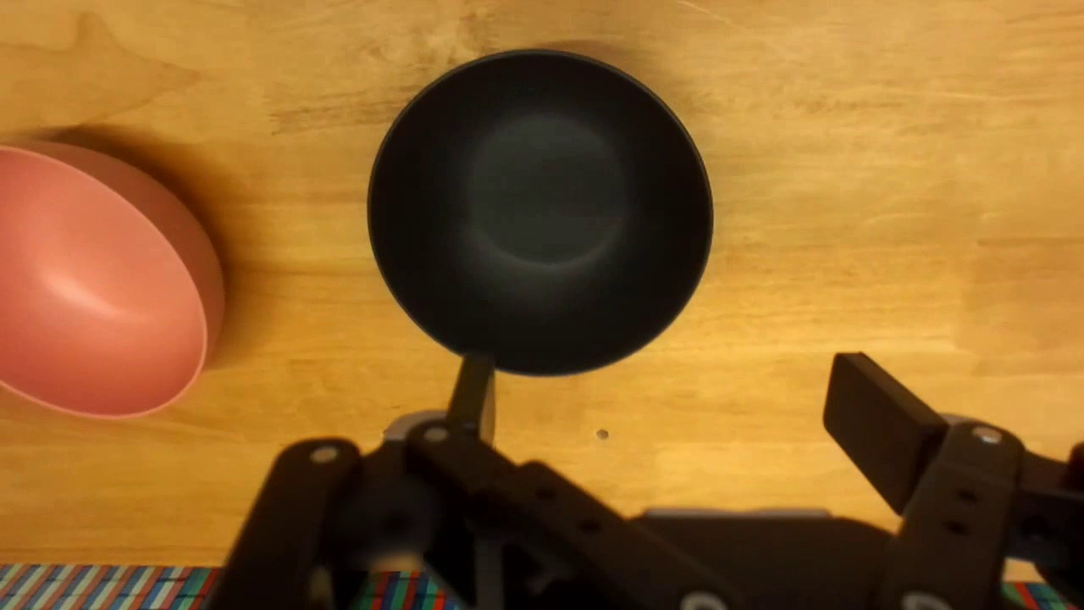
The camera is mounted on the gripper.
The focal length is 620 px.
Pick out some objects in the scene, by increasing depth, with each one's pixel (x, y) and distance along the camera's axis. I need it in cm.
- black bowl: [538, 212]; 36.6 cm
- pink bowl: [112, 302]; 42.1 cm

